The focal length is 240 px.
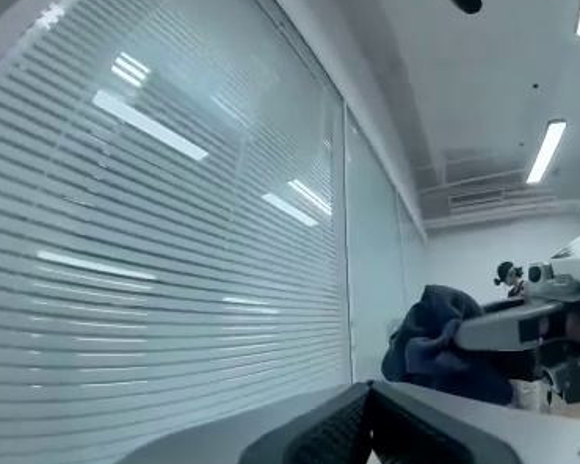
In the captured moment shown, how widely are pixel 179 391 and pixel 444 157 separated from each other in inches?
148.10

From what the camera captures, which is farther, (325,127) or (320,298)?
(325,127)

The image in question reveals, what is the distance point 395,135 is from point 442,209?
172.5 cm

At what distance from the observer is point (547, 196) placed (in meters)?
2.272

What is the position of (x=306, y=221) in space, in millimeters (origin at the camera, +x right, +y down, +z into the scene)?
(55, -36, 823)

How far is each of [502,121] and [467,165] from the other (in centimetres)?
96.7

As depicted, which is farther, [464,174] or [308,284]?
[464,174]

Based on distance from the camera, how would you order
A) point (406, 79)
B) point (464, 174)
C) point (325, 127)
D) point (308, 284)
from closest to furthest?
point (308, 284) < point (325, 127) < point (406, 79) < point (464, 174)

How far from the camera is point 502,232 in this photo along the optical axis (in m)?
2.922

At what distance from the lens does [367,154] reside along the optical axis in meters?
1.563

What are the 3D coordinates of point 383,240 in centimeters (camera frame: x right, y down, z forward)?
(61.4, 5.0, 148.4)

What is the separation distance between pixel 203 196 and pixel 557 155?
4046mm

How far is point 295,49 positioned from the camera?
989 mm

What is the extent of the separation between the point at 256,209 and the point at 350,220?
57.9cm

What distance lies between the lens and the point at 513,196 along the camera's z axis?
2.644 meters

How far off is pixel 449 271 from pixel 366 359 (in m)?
3.355

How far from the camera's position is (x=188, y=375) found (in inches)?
15.87

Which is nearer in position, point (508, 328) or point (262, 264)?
point (508, 328)

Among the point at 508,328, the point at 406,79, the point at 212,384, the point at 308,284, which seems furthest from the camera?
the point at 406,79

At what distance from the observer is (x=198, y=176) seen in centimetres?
52.7

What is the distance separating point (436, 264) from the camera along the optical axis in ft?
11.581

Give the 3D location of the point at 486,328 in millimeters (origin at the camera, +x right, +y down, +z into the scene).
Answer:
(149, 75, 130)

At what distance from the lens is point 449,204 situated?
319.5cm
